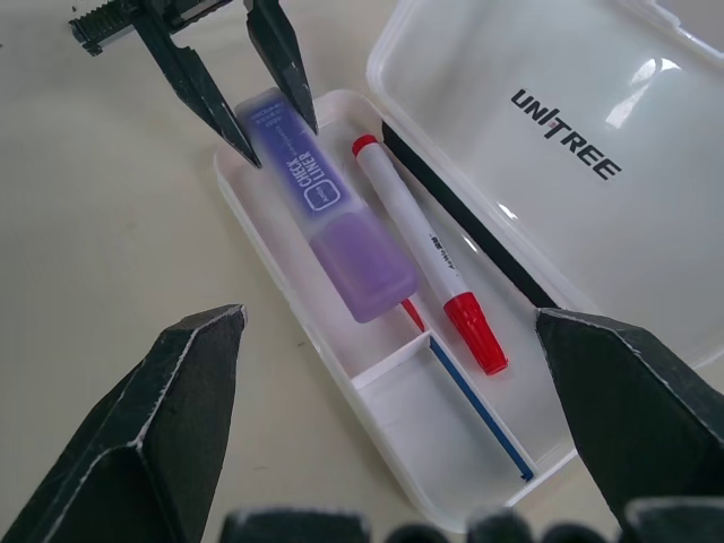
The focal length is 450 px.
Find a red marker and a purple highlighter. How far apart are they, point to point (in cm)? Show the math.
Red marker: pixel (460, 306), depth ≈ 18.3 cm
Purple highlighter: pixel (373, 276), depth ≈ 15.9 cm
Gap in the image plane ≈ 3.9 cm
Depth gap = 18.3 - 15.9 = 2.4 cm
Distance = sqrt(gap in the image plane^2 + depth gap^2) = sqrt(3.9^2 + 2.4^2) = 4.6 cm
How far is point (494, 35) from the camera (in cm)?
19.0
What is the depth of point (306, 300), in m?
0.198
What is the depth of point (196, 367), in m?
0.073
